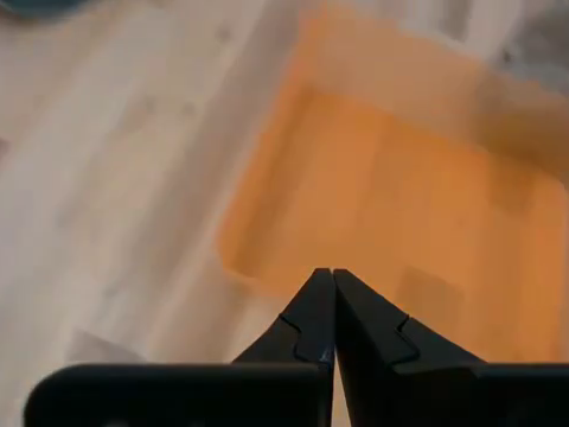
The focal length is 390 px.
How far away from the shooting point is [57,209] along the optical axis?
0.240 meters

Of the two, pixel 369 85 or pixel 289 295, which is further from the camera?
pixel 369 85

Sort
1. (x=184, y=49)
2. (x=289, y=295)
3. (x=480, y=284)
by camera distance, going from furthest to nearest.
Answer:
(x=184, y=49), (x=480, y=284), (x=289, y=295)

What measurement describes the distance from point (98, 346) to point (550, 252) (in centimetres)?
32.2

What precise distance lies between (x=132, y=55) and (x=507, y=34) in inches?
13.53

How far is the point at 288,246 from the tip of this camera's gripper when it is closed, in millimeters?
148

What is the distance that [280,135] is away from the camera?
28.3 centimetres

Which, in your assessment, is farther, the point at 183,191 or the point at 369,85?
the point at 369,85

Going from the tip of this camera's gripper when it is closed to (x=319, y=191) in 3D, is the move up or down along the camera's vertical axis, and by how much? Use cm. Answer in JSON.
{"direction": "up", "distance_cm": 3.6}

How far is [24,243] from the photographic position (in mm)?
230

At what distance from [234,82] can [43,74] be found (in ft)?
0.424

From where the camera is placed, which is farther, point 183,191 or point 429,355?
point 183,191

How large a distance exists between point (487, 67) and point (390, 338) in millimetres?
253

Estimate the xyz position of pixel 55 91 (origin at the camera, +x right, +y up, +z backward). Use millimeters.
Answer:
(-155, 82, -266)

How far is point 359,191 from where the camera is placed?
279 millimetres

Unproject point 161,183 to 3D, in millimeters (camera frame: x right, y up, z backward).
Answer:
(-80, 20, -256)

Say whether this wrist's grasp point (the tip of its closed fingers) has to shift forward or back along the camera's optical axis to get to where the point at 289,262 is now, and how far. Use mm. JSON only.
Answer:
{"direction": "forward", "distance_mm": 144}

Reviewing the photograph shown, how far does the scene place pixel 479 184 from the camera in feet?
0.979

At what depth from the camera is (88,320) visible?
0.222 meters

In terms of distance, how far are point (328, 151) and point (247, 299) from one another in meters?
0.123

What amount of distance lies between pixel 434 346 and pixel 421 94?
266mm

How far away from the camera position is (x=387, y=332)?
67 mm

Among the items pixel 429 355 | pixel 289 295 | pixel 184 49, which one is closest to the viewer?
pixel 429 355

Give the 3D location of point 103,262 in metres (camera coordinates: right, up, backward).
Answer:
(-0.108, -0.030, -0.234)

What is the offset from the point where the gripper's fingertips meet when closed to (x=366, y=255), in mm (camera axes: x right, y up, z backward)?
(42, -9, -154)

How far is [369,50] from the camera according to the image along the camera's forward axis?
271 mm

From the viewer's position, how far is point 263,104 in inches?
11.41
